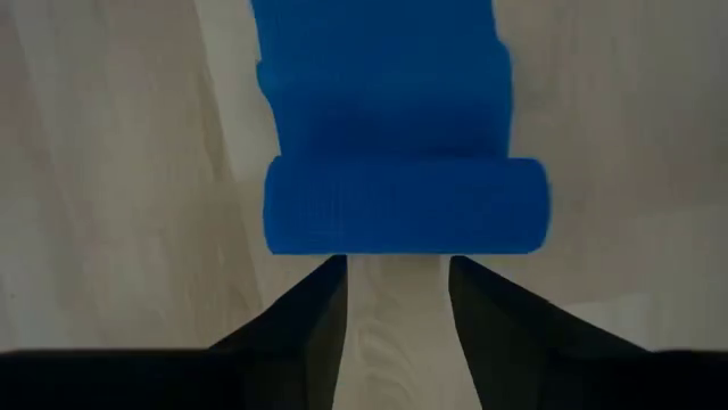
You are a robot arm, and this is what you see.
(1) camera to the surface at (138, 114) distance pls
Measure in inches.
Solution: about 6.7 in
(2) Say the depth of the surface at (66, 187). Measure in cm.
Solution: about 17.6 cm
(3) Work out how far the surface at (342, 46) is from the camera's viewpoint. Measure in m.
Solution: about 0.139 m
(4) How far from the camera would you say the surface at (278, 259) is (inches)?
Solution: about 6.8 in
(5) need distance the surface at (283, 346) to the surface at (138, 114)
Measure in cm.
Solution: about 16.0 cm
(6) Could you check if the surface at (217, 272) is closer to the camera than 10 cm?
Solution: no
